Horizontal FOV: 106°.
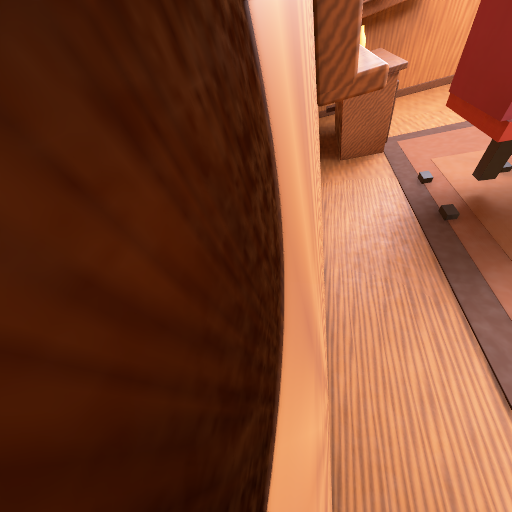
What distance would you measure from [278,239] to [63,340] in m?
0.498

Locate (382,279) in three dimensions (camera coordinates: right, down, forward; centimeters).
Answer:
(72.5, 13.5, 109.0)

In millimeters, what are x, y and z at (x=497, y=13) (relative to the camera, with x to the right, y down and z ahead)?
(1021, -1026, 805)

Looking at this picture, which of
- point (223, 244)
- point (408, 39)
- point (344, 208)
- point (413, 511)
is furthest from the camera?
point (408, 39)

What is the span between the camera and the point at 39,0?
9.1 cm

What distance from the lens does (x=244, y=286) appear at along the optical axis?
31.1 centimetres

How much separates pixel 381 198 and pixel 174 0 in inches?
67.58

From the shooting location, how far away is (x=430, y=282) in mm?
1008

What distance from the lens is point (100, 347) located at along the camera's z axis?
110 mm

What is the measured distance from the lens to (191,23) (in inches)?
7.97

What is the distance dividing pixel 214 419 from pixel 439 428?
95.5 centimetres

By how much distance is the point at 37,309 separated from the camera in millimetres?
87

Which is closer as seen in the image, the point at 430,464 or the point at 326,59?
the point at 326,59

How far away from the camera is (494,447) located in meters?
0.628

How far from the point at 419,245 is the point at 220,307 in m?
1.396

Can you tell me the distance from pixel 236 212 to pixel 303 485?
0.934 feet

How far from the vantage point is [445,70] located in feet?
7.892

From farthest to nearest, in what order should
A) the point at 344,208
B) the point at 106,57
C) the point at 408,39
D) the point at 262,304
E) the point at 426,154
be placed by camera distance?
the point at 408,39, the point at 426,154, the point at 344,208, the point at 262,304, the point at 106,57

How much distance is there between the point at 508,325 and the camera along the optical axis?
80.0 cm

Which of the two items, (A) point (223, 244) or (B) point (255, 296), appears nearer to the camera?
(A) point (223, 244)

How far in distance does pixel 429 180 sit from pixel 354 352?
1424 mm

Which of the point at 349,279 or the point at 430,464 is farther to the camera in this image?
the point at 349,279

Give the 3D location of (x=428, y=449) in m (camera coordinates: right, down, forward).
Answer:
(0.601, 0.674, 0.663)
